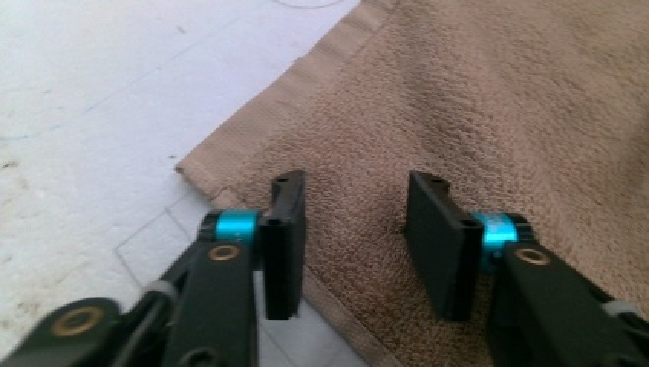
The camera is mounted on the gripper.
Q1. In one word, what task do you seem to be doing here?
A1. Folding

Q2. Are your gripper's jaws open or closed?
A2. The gripper's jaws are open, with a gap between them.

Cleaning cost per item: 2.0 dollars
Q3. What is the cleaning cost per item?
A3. 2.0 dollars

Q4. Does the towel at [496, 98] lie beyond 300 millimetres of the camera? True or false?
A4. False.

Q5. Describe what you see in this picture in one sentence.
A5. A black gripper with shiny blue parts is held over the corner of a brown towel lying on a marked, whitish surface.

